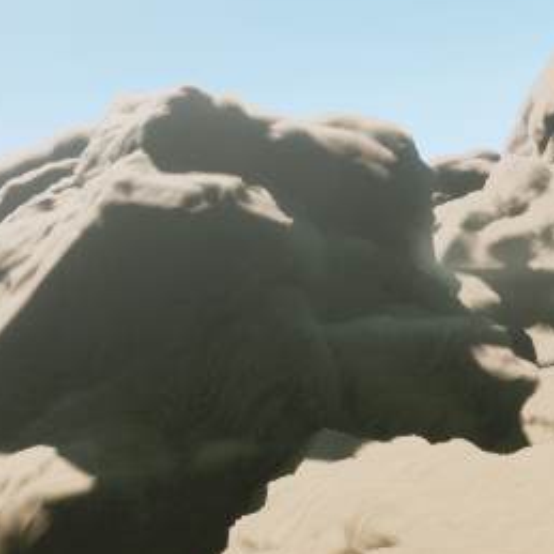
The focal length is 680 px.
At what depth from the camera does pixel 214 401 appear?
4545 centimetres

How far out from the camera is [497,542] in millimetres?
26382

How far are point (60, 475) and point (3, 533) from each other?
126 inches

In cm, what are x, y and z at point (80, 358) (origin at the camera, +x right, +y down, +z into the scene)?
(-1180, 455, 4770)

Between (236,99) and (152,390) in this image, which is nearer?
(152,390)

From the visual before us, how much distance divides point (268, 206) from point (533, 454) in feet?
88.0

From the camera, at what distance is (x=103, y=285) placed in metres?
48.1

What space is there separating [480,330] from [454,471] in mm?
20496

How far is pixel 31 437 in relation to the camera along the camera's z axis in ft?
137

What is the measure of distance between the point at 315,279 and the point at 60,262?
1866 cm

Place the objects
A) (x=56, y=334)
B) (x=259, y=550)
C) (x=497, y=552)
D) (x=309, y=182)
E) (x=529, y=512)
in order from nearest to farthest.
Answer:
(x=497, y=552), (x=529, y=512), (x=259, y=550), (x=56, y=334), (x=309, y=182)

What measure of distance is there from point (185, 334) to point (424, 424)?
16756 mm

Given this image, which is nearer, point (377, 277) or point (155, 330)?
point (155, 330)

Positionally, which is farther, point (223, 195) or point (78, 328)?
point (223, 195)

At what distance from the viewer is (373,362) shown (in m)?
49.6

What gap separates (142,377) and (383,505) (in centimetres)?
2157

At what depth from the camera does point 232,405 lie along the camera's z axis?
44304 millimetres

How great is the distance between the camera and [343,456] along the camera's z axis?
37107mm

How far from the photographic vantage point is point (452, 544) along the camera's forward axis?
25.5 metres

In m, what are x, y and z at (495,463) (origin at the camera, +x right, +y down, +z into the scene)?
(11.11, 9.11, 35.35)

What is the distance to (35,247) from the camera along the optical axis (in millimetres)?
53200

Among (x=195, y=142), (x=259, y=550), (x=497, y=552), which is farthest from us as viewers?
(x=195, y=142)

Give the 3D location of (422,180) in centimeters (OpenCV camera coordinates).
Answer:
(1557, -1016, 7080)
